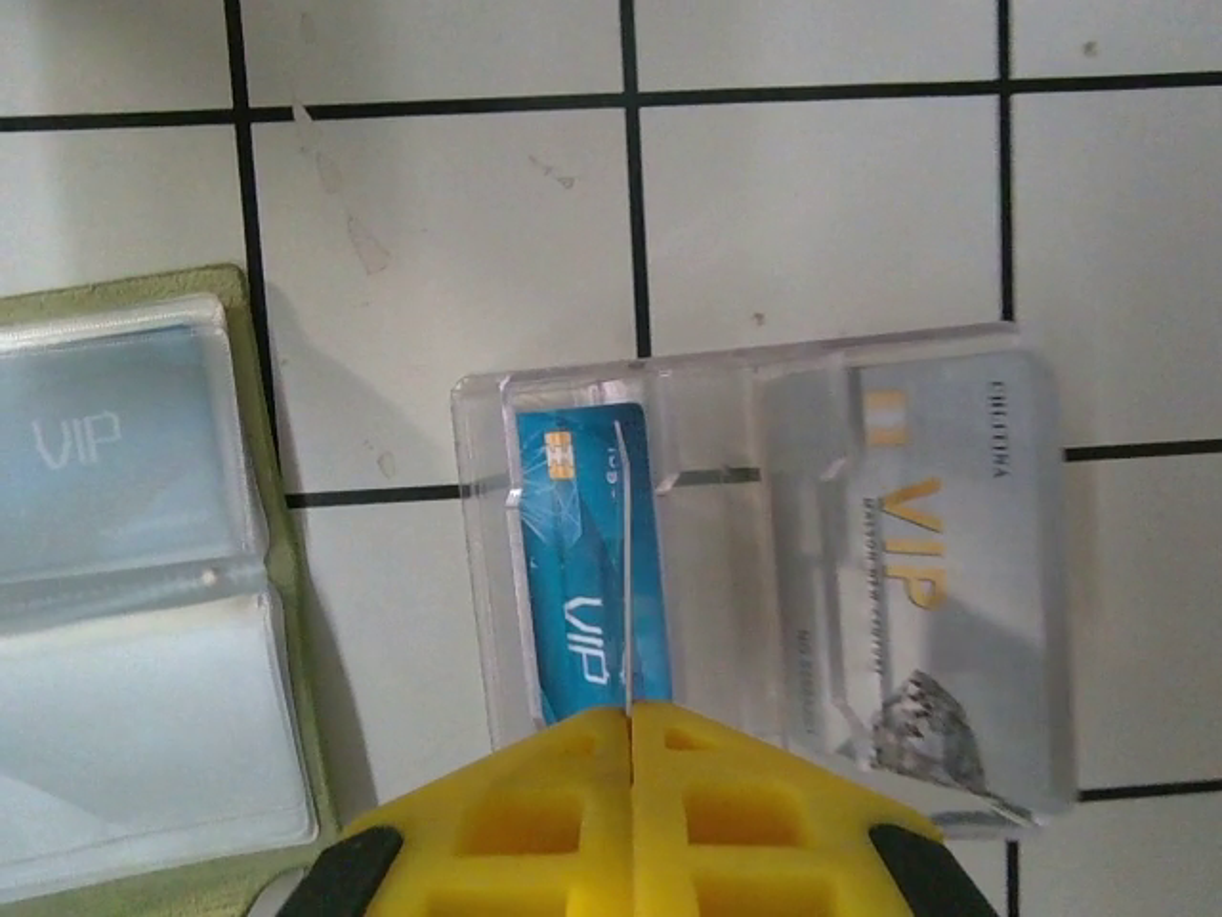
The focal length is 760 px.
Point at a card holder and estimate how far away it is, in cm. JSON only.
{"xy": [149, 746], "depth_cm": 19.1}
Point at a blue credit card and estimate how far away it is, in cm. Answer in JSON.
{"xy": [579, 488], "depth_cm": 17.0}
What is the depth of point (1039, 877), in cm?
21.8
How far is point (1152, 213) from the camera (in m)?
0.204
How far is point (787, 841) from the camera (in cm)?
6.7
